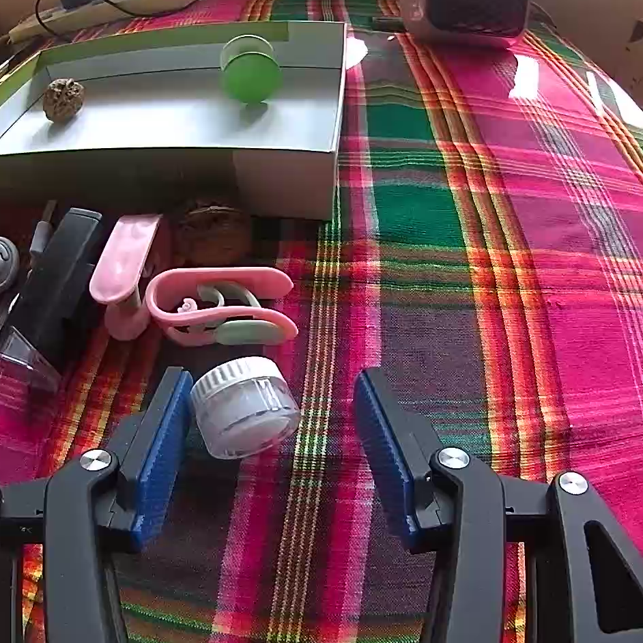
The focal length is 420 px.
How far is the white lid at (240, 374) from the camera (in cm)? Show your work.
Physical span ≈ 2.3 cm
Edges: (193, 386), (276, 365)
Span in the image = √((276 - 193)² + (386 - 365)²) = 86 px
Depth = focal length × physical span / span in the image = 420 × 2.3 / 86 = 11.2 cm
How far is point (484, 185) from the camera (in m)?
0.18
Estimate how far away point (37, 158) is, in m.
0.17
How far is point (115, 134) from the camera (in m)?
0.23
